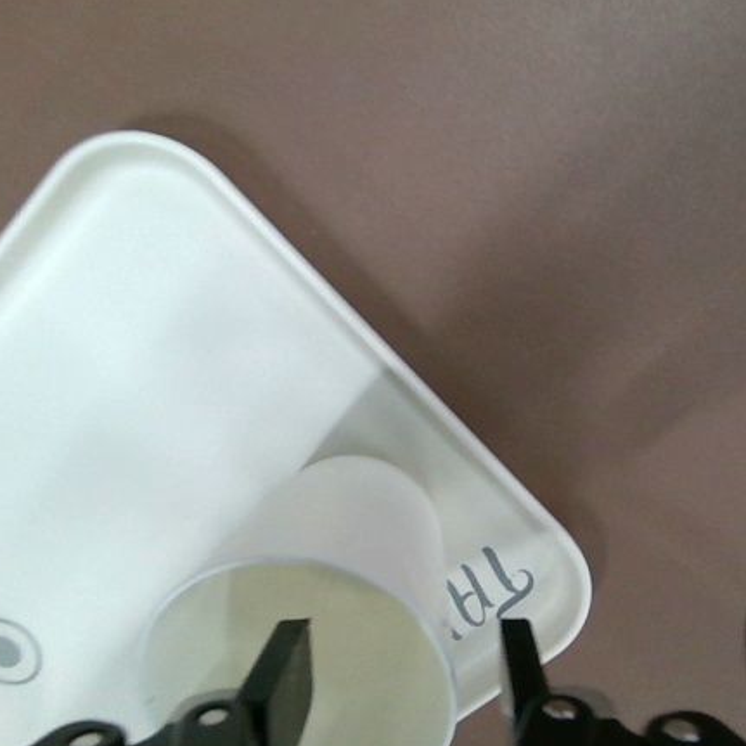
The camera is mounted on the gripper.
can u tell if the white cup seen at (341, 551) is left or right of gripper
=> The white cup seen at (341, 551)? left.
